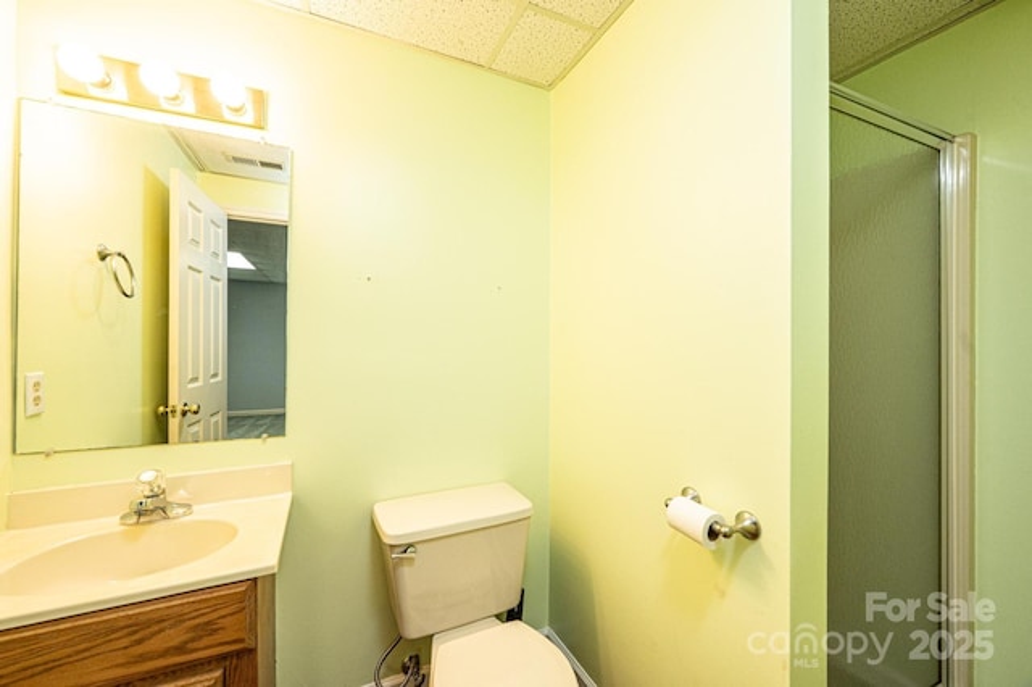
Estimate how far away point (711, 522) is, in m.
0.90
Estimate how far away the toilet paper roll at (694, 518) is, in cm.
92.9
